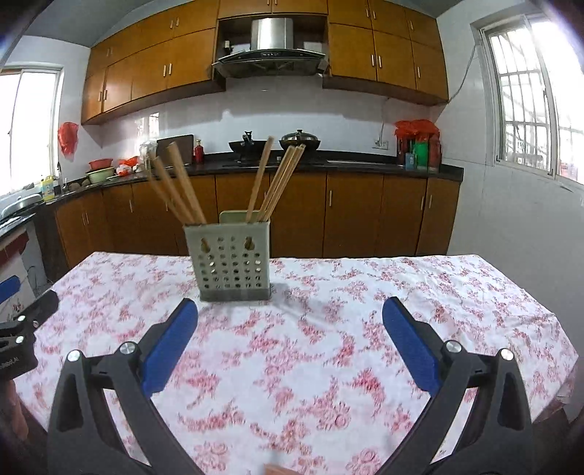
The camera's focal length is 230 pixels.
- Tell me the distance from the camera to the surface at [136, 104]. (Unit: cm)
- 147 cm.
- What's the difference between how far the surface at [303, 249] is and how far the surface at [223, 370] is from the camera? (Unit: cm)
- 142 cm.
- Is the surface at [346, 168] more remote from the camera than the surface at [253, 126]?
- No.
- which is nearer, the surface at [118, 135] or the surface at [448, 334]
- The surface at [448, 334].
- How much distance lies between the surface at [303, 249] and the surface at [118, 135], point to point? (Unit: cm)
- 239 cm.
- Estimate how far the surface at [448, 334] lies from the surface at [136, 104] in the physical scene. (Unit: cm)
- 254 cm.
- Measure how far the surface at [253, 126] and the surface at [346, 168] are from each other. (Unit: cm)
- 97 cm.
